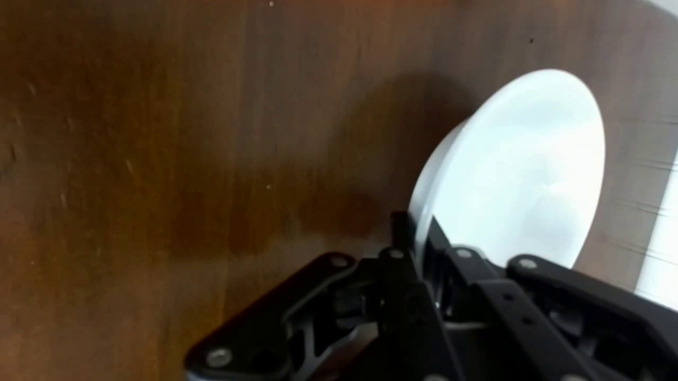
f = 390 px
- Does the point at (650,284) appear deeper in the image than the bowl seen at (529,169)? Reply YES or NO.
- YES
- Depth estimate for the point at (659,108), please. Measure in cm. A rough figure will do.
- approximately 31 centimeters
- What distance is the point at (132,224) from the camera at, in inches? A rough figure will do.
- approximately 5 inches
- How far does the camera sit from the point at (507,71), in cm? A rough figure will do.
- approximately 20 centimeters
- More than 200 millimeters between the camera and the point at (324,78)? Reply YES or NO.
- NO
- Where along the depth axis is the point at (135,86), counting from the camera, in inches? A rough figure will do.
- approximately 5 inches
